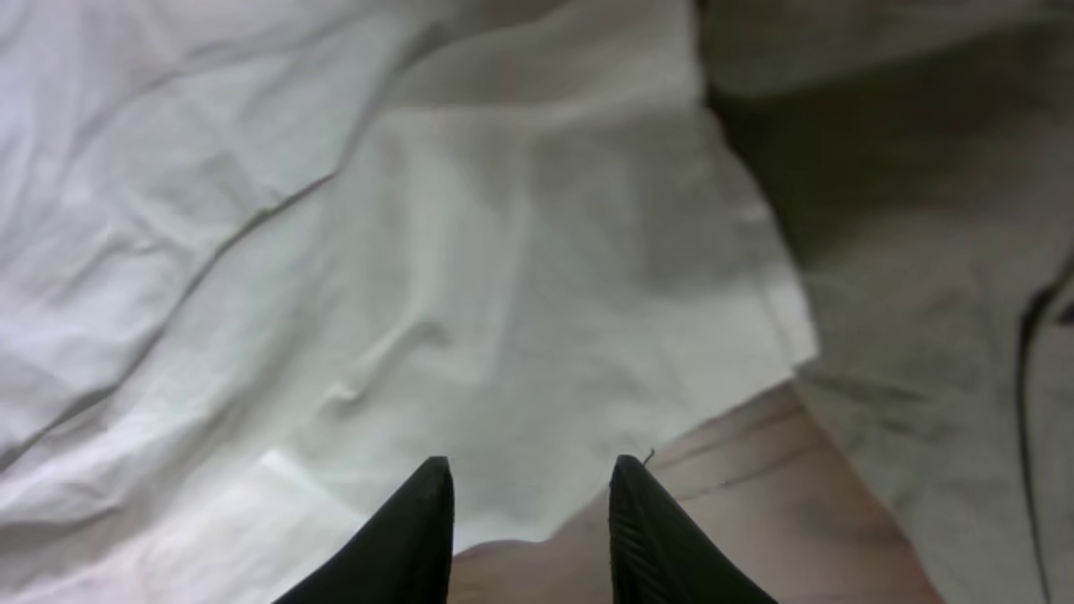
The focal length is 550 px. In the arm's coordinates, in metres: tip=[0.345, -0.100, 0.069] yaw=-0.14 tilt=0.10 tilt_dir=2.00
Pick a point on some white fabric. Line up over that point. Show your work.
White fabric: at (390, 242)
Spot straight below the gripper: (543, 357)
Offset right in the image ≈ -0.044 m
Offset up in the image ≈ 0.027 m
Image right, in the arm's axes = (cos(yaw), sin(yaw)) = (cos(-0.14), sin(-0.14)) = (0.990, -0.140)
Image up, in the arm's axes = (-sin(yaw), cos(yaw)) = (0.140, 0.990)
Move = offset right · image right + offset up · image up = -0.044 · (0.990, -0.140) + 0.027 · (0.140, 0.990) = (-0.040, 0.033) m
Goal = tip + move = (0.345, -0.100) + (-0.040, 0.033) = (0.305, -0.067) m
Distance to move = √((-0.040)² + 0.033²) = 0.052 m
Lined up before the move (within 0.02 m)? 0.052 ≥ 0.02, so no
